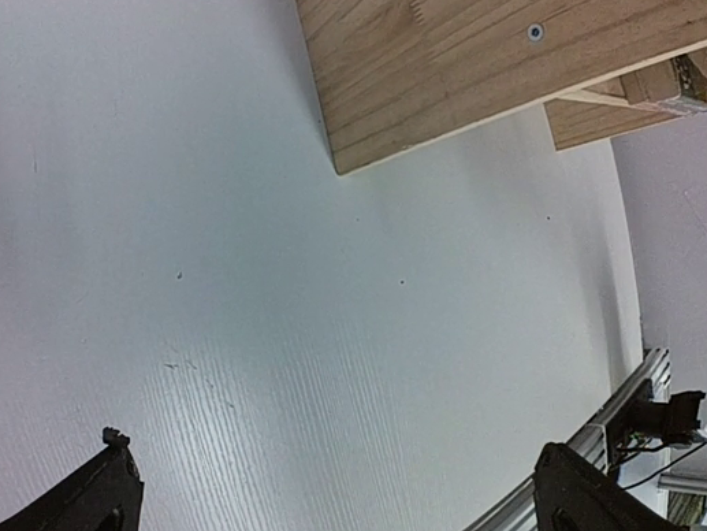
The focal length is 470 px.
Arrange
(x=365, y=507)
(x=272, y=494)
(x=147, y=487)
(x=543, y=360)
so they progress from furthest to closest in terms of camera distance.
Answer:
(x=543, y=360), (x=365, y=507), (x=272, y=494), (x=147, y=487)

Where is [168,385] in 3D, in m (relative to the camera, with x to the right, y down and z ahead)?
(-0.125, 0.083, 0.294)

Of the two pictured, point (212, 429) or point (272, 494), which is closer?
point (212, 429)

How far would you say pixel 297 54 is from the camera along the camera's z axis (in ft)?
1.23

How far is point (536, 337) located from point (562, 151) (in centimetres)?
27.7

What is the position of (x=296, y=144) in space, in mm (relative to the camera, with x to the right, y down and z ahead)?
(-46, -98, 366)

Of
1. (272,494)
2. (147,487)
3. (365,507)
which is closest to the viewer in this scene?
(147,487)

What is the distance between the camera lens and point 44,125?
0.25 metres

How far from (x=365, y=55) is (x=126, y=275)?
0.23m

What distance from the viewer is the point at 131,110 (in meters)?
0.29

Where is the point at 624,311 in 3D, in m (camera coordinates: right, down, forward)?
(0.466, 0.084, 0.710)

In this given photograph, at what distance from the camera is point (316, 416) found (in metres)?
0.36

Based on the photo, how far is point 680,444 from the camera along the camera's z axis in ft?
1.85

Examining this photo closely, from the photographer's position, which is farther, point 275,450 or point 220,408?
point 275,450

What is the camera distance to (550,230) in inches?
22.67

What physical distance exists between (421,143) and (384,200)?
4.45 inches

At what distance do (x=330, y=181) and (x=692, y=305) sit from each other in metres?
0.75

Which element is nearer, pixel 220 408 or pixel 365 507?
pixel 220 408

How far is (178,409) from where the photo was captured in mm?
295

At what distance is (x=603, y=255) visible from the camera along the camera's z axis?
670 mm

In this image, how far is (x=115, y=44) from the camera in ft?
0.93

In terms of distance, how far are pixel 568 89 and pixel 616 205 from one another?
611 millimetres

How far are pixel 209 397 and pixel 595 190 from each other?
64.5 cm
